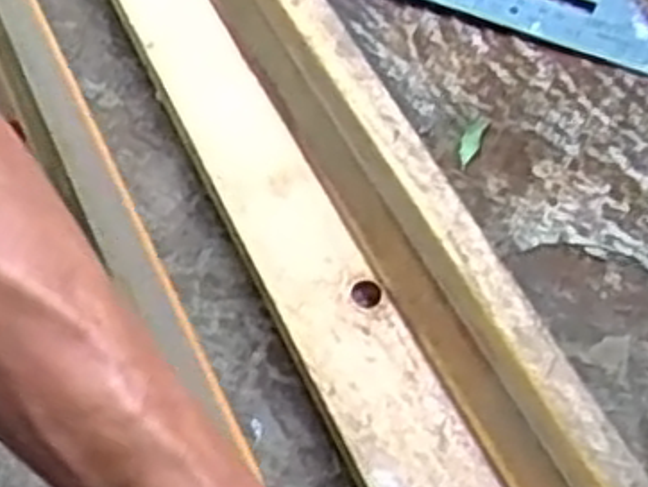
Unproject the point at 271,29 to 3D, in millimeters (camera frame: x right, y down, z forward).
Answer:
(-28, -111, 586)

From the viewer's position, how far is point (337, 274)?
515 millimetres

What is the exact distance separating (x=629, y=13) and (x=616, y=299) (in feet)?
0.63

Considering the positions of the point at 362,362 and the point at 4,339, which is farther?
the point at 362,362

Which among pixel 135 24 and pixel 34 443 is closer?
pixel 34 443

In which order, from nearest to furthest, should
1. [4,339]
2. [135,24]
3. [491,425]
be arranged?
[4,339]
[491,425]
[135,24]

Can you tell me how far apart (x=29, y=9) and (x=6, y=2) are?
0.043 ft

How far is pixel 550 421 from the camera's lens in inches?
18.34

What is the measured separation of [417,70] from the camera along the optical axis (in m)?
0.64

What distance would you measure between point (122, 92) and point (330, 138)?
0.14m

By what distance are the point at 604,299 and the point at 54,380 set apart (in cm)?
33.3

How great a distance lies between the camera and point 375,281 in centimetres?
51.1

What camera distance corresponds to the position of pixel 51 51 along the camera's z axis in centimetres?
55.8

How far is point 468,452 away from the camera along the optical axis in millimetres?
467

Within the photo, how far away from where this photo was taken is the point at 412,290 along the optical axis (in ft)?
1.62

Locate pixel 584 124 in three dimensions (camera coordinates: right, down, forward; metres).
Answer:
(0.139, -0.064, 0.613)

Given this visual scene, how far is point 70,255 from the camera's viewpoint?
29.6 centimetres

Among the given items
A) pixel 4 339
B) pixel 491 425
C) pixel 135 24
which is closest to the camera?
pixel 4 339

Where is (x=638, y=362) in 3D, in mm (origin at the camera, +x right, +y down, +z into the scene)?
(145, 55, 529)

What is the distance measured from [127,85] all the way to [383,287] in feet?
0.70

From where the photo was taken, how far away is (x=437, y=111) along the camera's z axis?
24.27 inches

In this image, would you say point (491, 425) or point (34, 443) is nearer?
point (34, 443)
